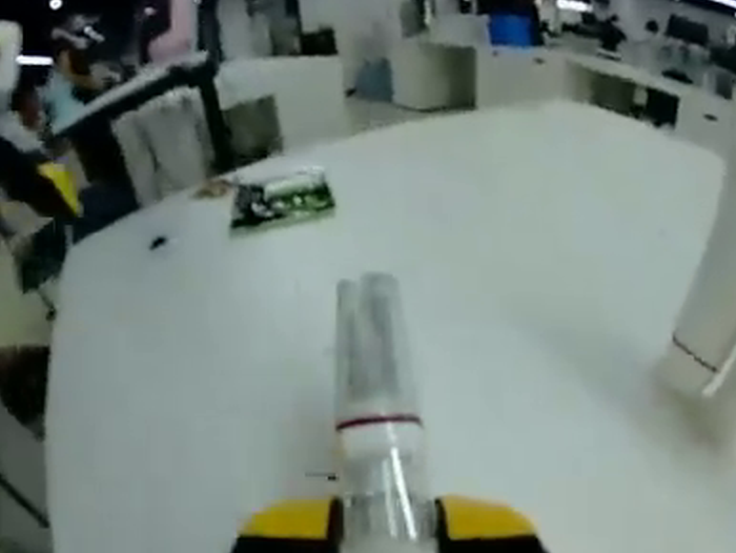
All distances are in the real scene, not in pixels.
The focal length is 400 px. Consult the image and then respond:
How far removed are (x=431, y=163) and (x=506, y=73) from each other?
2.464 metres

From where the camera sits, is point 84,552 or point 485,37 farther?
point 485,37

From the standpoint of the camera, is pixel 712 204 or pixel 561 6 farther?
pixel 561 6

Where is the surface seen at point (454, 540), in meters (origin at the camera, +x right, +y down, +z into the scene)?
(0.020, 0.062, 0.077)

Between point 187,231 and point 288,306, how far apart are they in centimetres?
21.1

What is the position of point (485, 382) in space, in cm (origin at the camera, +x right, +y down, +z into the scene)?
(7.0, 6.2, 22.5)

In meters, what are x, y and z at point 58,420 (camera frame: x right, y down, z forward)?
(-0.239, 0.100, 0.222)

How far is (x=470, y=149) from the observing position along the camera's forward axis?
553 millimetres

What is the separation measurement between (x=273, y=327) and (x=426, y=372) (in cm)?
11.6

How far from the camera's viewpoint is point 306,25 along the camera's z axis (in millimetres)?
4129

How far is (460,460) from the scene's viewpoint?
18.5cm

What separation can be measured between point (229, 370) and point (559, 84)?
8.577 ft

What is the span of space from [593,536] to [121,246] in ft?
1.751

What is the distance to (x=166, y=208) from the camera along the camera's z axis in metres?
0.496

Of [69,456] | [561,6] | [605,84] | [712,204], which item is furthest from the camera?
[561,6]

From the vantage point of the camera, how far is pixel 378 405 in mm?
124

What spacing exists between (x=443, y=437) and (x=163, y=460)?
0.542ft

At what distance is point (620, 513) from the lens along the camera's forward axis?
14.3 cm

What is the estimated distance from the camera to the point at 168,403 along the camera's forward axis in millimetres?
232

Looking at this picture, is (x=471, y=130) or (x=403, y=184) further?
(x=471, y=130)

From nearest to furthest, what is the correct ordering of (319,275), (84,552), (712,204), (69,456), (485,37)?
(84,552), (69,456), (319,275), (712,204), (485,37)

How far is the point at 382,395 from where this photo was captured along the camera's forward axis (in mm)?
127

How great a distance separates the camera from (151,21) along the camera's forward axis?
57.7 cm
